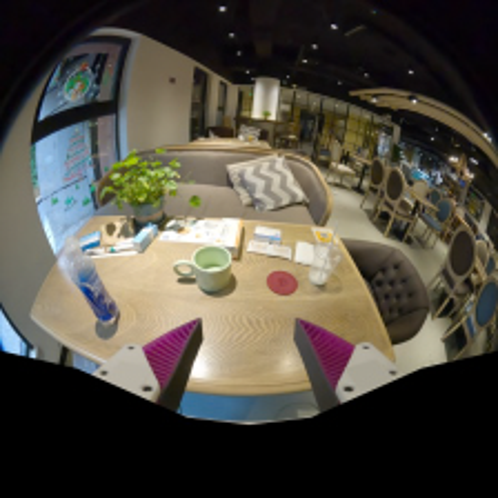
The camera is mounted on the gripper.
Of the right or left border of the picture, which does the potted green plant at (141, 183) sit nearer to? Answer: Left
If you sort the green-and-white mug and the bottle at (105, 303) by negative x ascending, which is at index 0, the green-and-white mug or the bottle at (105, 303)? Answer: The green-and-white mug
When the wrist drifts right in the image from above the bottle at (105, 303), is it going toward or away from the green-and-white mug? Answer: Toward
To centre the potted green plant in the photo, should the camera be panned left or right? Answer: Left
